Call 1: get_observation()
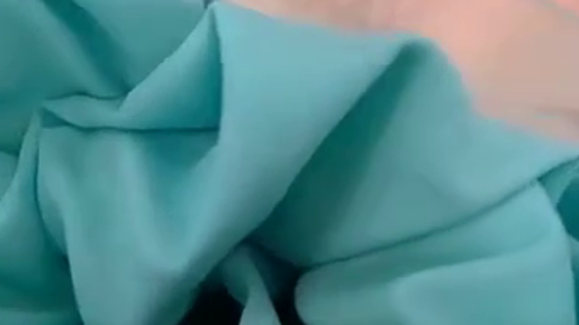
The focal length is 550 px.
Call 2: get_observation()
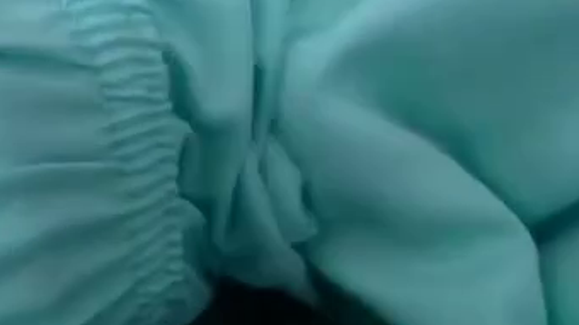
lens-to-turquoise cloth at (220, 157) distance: 0.09 m
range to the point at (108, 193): 0.08 m
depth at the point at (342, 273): 0.09 m
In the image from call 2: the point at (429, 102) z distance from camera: 0.10 m
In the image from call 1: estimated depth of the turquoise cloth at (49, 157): 0.10 m
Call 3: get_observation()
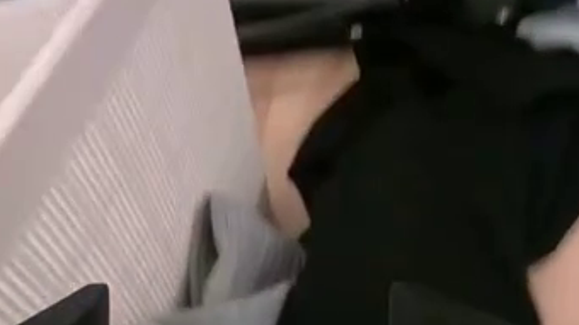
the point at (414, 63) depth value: 0.41 m
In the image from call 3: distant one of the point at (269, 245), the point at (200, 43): the point at (269, 245)
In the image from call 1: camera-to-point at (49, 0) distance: 0.10 m
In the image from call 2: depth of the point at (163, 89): 0.08 m
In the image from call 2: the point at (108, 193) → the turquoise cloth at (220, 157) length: 0.02 m
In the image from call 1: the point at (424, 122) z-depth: 0.10 m
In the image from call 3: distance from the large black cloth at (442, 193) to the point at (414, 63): 0.13 m
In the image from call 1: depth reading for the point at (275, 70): 0.09 m
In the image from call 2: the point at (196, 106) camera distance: 0.09 m
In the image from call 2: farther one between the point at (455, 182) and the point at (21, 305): the point at (455, 182)
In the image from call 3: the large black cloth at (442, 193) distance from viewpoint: 0.31 m
